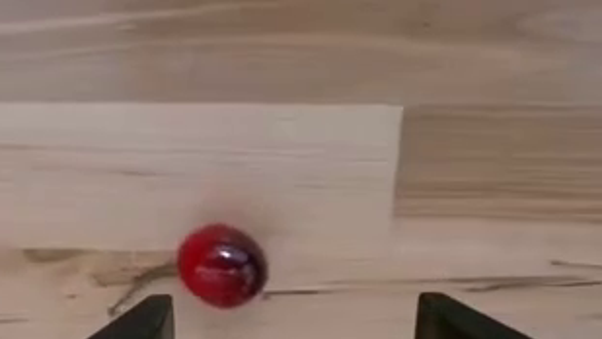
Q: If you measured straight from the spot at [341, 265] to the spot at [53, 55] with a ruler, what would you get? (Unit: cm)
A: About 9.7 centimeters.
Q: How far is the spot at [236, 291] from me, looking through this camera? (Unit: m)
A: Roughly 0.163 meters from the viewpoint.
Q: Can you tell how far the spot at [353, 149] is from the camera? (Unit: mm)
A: That's 169 millimeters.
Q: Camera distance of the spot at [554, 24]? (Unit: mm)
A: Roughly 158 millimeters.
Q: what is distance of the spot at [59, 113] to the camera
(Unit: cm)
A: It's 16.3 centimeters away.
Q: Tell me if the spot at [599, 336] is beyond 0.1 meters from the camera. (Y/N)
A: Y
